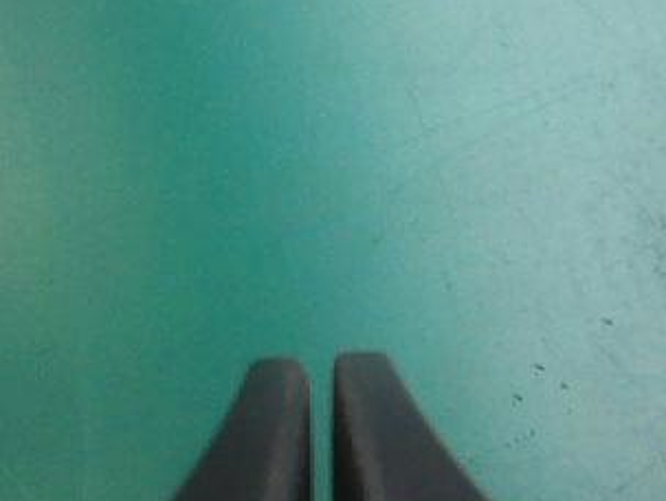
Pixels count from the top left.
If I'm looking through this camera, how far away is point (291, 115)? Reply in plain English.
Point (291, 115) is at a depth of 17.7 inches.

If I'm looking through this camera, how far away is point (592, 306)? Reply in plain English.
Point (592, 306) is at a depth of 16.1 inches.

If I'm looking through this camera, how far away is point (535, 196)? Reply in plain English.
Point (535, 196) is at a depth of 16.7 inches.

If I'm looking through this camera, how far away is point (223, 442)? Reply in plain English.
Point (223, 442) is at a depth of 3.9 inches.

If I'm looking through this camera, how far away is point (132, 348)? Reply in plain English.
Point (132, 348) is at a depth of 17.1 inches.

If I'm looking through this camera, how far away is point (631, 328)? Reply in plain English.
Point (631, 328) is at a depth of 16.0 inches.

